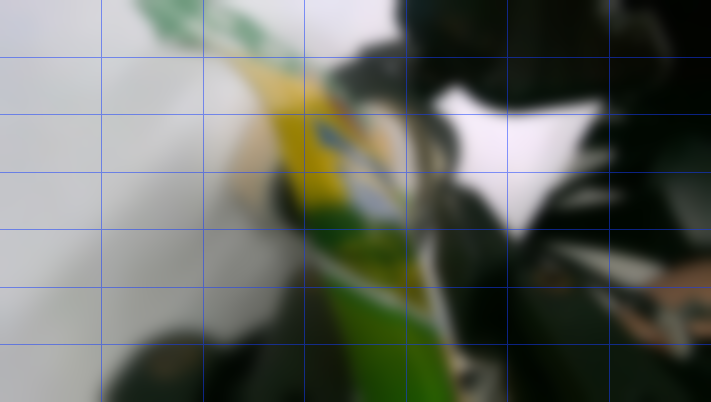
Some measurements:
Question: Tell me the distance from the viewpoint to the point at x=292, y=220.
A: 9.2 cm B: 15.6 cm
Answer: B

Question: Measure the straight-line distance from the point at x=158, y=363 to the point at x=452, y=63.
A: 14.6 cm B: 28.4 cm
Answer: A

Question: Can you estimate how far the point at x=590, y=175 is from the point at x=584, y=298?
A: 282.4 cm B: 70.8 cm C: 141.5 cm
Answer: C

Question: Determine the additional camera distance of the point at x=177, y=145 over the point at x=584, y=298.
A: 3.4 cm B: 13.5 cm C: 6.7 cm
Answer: B

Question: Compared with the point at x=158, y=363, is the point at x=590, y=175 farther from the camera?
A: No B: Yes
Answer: B

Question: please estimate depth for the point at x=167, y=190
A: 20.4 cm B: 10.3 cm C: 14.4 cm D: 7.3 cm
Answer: A

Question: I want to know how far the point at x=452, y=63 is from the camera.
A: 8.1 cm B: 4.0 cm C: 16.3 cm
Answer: C

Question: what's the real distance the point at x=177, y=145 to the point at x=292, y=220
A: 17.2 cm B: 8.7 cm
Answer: B

